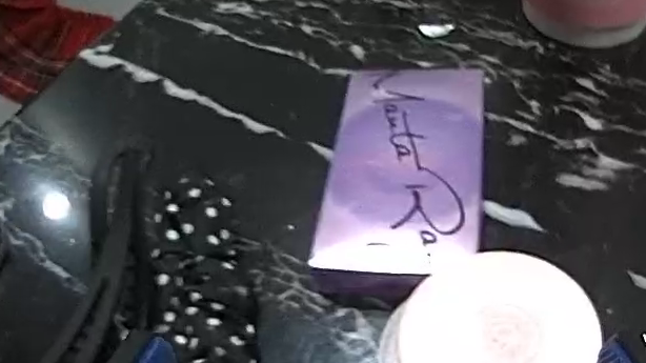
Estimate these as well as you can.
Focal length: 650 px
### Does the width of the lilac box at pixel (402, 193) exceed 2 centimeters? Return a boolean.
true

### From where the camera stands, is the pink round compact or the lilac box at pixel (402, 193) closer?
pink round compact

